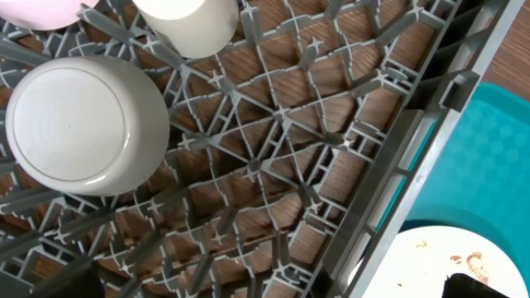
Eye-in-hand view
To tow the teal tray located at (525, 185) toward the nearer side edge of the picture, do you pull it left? no
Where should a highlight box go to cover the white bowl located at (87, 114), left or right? left
